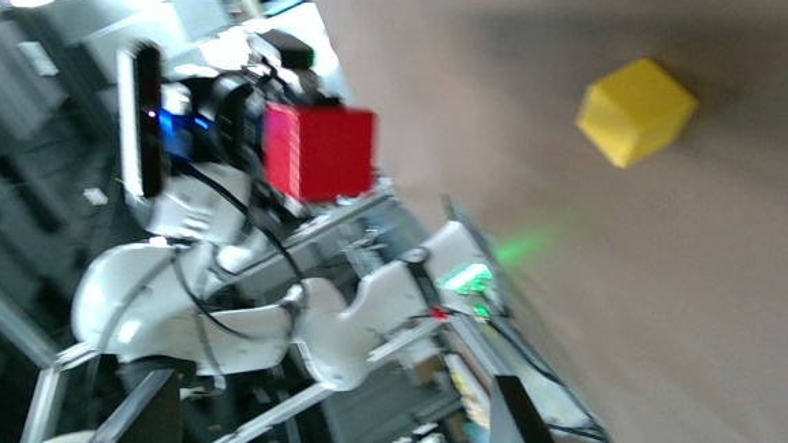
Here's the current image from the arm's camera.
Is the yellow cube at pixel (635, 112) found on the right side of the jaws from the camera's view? yes
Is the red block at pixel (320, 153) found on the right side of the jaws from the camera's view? no
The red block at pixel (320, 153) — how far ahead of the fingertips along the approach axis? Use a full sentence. Counting only the direction the gripper points, the red block at pixel (320, 153) is ahead of the jaw tips by 178 mm.
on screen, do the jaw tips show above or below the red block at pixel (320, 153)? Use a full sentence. The jaw tips appear below the red block at pixel (320, 153) in the picture.
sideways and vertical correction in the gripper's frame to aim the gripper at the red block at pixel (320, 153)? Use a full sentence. The gripper should go 23 mm to the left and 65 mm up.
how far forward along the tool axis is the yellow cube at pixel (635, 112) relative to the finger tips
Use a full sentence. Counting only the direction the gripper points, the yellow cube at pixel (635, 112) is ahead of the jaw tips by 202 mm.
